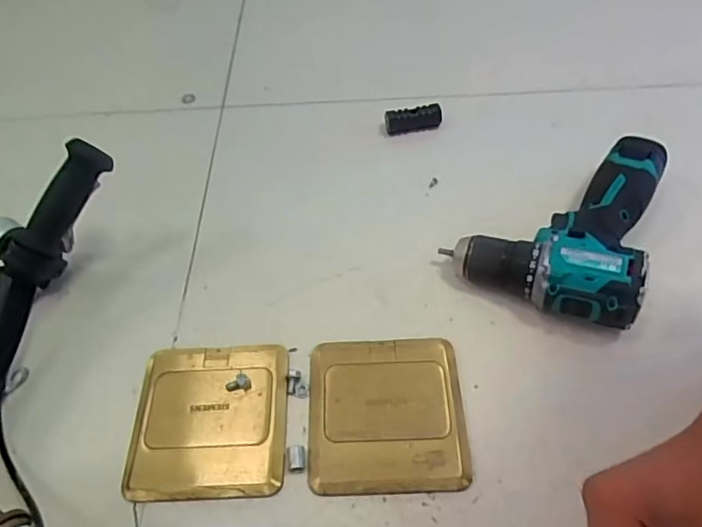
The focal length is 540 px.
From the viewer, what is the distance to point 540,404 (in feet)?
1.380

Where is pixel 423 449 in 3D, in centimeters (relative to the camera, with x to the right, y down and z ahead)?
(5.3, 13.6, 39.6)

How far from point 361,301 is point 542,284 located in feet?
0.503

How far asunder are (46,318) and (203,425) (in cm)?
19.3

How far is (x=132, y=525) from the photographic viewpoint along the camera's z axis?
1.245ft

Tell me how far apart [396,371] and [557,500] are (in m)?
0.144

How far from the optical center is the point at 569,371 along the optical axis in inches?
17.14

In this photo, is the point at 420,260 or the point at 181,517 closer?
the point at 181,517

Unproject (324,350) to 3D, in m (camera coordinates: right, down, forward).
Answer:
(-0.022, 0.073, 0.450)

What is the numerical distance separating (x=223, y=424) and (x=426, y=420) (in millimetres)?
156

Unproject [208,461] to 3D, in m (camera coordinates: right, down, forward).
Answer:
(-0.105, 0.146, 0.399)

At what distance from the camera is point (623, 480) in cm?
28.5

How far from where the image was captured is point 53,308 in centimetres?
49.6

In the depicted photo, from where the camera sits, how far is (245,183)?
1.924 feet

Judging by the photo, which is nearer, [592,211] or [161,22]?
[592,211]

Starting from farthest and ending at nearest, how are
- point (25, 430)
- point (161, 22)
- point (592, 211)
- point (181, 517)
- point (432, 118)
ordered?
point (161, 22) > point (432, 118) > point (592, 211) > point (25, 430) > point (181, 517)

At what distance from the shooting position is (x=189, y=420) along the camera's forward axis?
16.48 inches

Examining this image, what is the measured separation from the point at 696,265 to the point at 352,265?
0.315 meters

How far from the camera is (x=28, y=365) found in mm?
463

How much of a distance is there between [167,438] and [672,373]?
0.395 m

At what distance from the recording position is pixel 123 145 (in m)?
0.613

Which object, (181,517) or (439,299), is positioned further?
(439,299)

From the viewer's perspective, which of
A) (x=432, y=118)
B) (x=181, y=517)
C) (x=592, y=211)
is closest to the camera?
(x=181, y=517)
